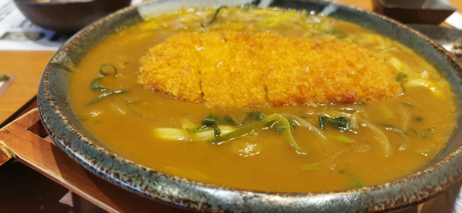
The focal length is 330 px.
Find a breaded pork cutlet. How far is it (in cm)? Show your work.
Pixel: (265, 70)
Opposite edges: (142, 65), (393, 76)
Span in pixels = sqrt((393 - 142)^2 + (76 - 65)^2) = 251 px
True span ≈ 15.5 cm
Distance = focal length * true span / span in pixels = 330 * 15.5 / 251 = 20.4 cm
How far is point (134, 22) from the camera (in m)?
0.271
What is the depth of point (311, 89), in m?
0.193
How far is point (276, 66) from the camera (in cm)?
20.5
